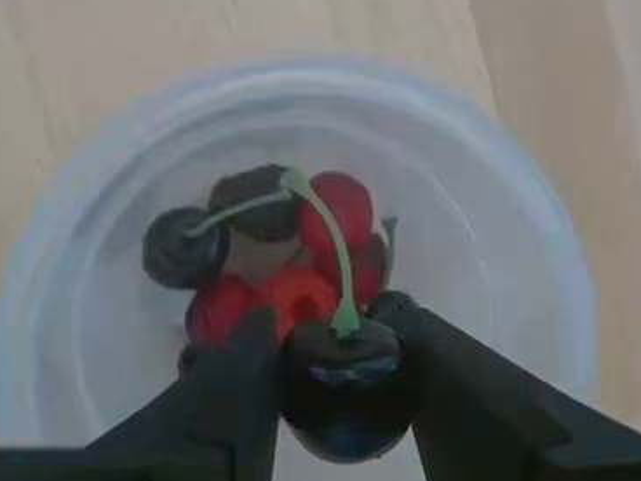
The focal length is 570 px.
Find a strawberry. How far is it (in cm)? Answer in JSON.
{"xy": [227, 298], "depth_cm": 15.9}
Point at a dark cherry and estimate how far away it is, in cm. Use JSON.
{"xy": [183, 260], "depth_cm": 15.9}
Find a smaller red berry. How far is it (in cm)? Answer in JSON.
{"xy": [300, 293], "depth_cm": 15.0}
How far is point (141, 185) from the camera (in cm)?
17.7
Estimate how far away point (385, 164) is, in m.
0.191
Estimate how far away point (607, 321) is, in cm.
20.6
